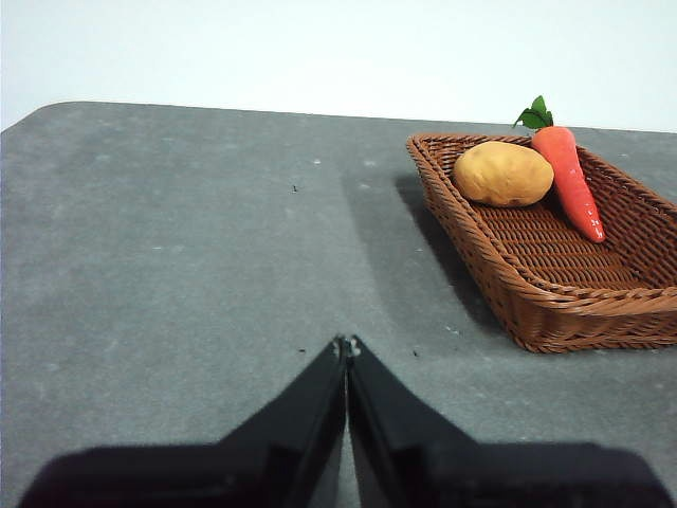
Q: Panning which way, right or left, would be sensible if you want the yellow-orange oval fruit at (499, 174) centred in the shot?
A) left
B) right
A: B
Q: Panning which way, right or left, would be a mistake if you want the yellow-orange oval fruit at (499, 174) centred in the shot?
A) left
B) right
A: A
